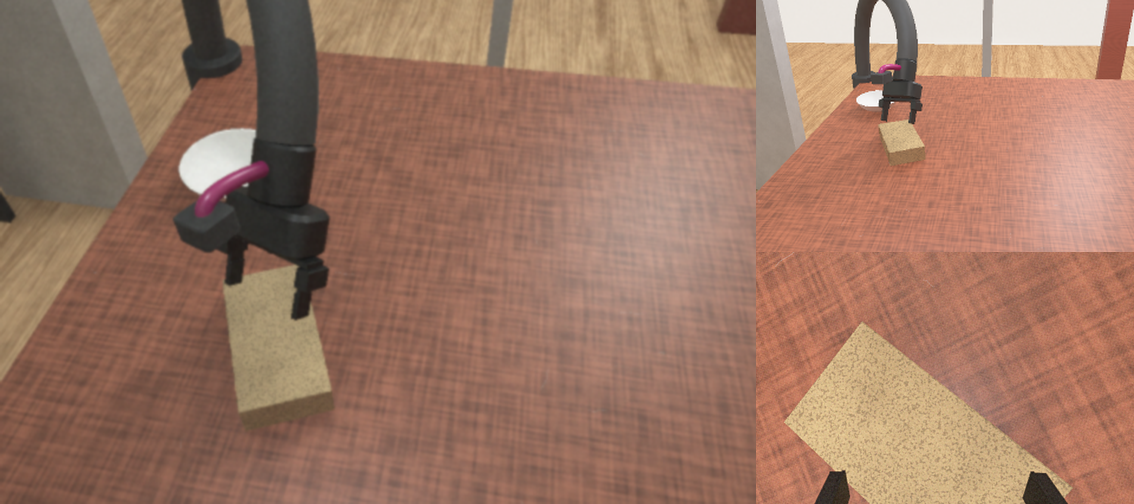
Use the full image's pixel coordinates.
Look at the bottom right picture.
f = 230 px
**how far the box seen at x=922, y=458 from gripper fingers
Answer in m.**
0.028

